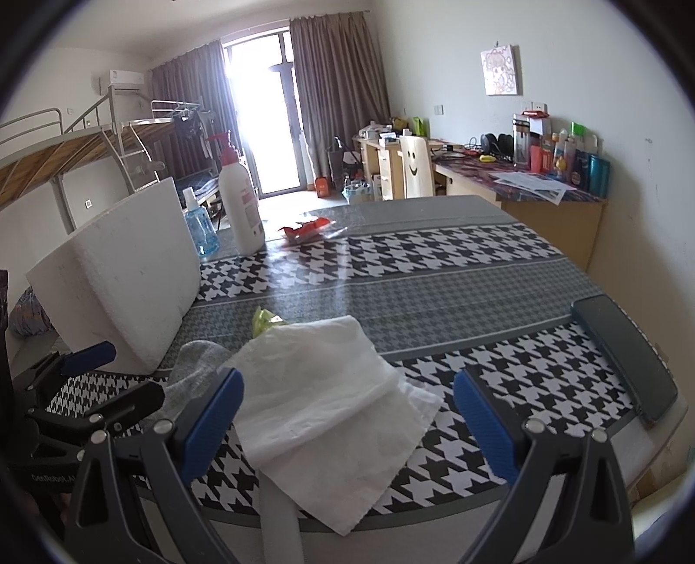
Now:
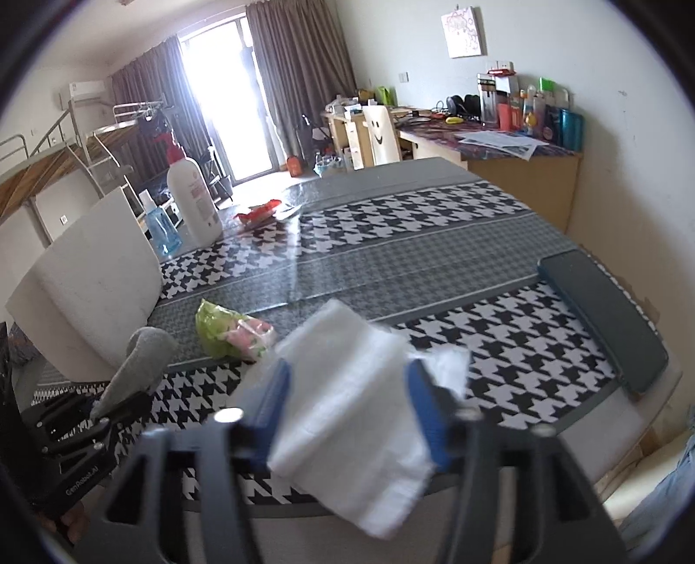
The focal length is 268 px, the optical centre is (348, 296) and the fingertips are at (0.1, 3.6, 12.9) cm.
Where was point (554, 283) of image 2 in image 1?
[585, 323]
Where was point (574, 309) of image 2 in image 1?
[601, 347]
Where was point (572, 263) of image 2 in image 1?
[600, 306]
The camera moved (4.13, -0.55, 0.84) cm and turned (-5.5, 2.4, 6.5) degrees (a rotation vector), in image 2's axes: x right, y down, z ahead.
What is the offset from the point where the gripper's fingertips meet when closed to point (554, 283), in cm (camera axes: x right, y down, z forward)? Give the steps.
Same point in image 1: (585, 323)
Lens distortion: too large to triangulate
Depth by eye ≈ 17.9 cm
Right of the camera ≈ 17.8 cm
Down from the camera ≈ -1.1 cm
Offset = (right, down, depth) − fingertips = (17.8, -1.1, 17.9) − (0.1, 3.6, 12.9) = (17.7, -4.7, 5.0) cm
If I closed now, would that point be between the fingertips? no
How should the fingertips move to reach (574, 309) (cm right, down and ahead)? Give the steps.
Same point in image 1: (601, 347)
Lens distortion: too large to triangulate
Depth by eye ≈ 15.9 cm
Right of the camera ≈ 18.4 cm
Down from the camera ≈ 1.1 cm
Offset = (right, down, depth) − fingertips = (18.4, 1.1, 15.9) − (0.1, 3.6, 12.9) = (18.3, -2.5, 3.0) cm
If I closed now, would that point be between the fingertips? no
